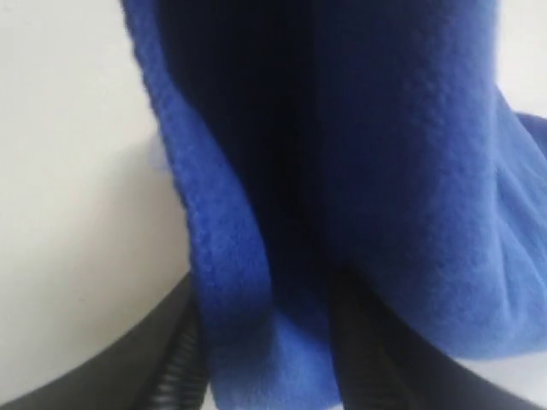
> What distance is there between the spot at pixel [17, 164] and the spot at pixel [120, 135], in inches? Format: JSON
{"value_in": 1.5}
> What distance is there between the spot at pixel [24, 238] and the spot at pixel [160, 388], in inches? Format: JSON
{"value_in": 4.4}
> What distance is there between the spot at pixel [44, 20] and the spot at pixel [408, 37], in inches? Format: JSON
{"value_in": 7.4}
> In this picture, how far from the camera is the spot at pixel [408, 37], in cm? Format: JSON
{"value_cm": 7.4}
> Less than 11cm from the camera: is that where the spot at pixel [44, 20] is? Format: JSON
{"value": false}
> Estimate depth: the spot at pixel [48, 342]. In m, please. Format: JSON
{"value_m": 0.138}
